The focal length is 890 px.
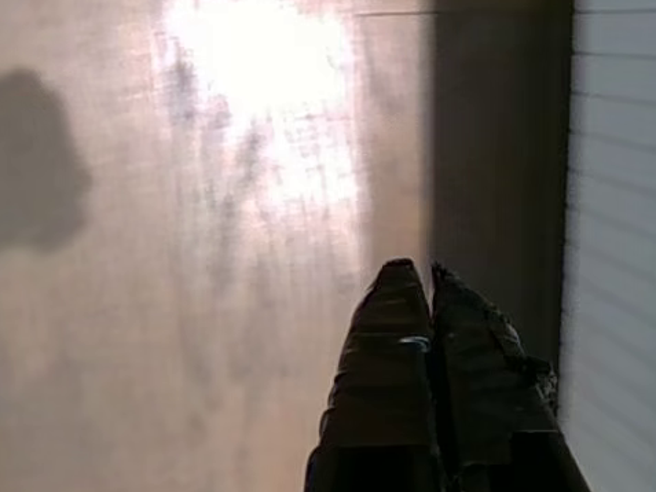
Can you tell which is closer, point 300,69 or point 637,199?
point 637,199

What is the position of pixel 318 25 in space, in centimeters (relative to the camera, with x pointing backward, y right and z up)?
(-56.8, -0.5, 13.4)

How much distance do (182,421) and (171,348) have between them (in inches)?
2.09

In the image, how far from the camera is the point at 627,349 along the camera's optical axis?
1.499 feet

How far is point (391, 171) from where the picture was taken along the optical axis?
59.9 centimetres

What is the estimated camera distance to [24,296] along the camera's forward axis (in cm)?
55.6

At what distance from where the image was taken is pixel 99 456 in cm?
59.0

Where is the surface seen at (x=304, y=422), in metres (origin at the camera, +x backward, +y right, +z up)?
(-0.625, -0.015, -0.126)

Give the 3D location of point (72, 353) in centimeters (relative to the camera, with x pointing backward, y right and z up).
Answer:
(-57.1, -16.3, -7.0)

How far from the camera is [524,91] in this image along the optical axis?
612 mm

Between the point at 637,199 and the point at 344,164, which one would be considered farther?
the point at 344,164

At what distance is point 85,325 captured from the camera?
56.9 centimetres

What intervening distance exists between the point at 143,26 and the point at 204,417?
0.832 ft

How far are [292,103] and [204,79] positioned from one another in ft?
0.186

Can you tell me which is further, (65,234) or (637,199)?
(65,234)

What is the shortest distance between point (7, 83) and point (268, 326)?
0.719 ft

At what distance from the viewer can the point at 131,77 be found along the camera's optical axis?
54.7cm

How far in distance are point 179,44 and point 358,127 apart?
12.3 cm

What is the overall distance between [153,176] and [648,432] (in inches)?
12.84

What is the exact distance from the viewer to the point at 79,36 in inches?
21.09

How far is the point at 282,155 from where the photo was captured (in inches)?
22.81
